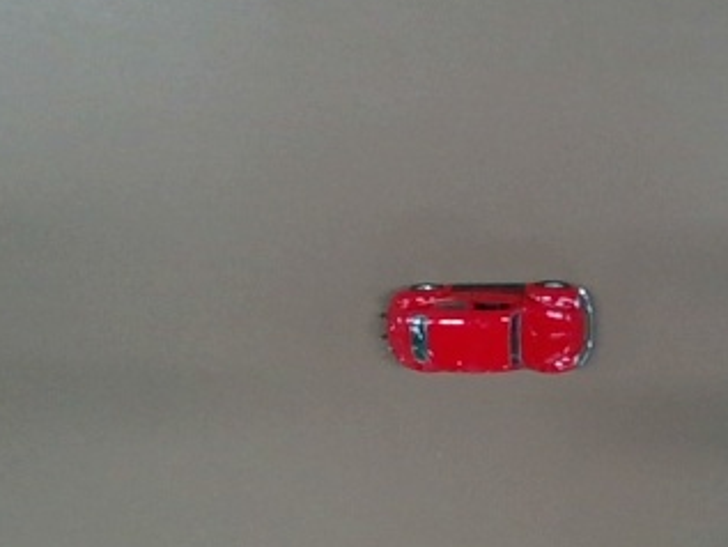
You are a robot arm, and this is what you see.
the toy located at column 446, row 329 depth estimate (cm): 46.4
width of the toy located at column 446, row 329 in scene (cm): 4.7
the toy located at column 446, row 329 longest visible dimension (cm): 10.8
